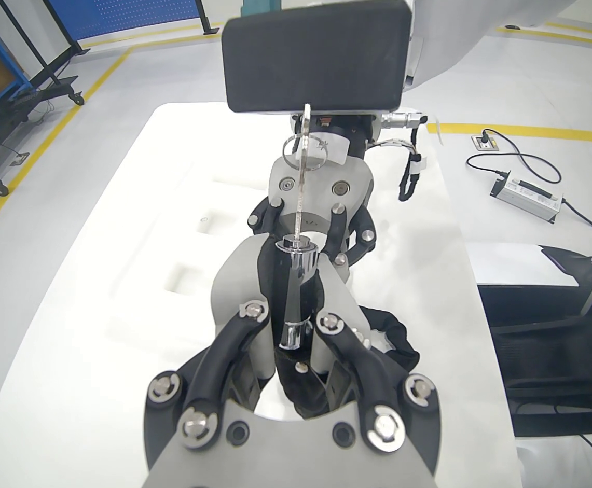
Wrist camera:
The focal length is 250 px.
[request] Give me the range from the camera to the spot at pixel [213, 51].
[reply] 7.3 ft
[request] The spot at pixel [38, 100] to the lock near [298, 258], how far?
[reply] 9.3 ft
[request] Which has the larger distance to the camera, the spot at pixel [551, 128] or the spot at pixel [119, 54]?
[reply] the spot at pixel [119, 54]
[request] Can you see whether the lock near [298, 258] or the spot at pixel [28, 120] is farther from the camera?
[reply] the spot at pixel [28, 120]
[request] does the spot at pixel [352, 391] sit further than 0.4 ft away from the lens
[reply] no
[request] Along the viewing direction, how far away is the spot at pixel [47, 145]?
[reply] 5.4 ft
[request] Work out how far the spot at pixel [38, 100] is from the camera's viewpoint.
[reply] 5.8 ft
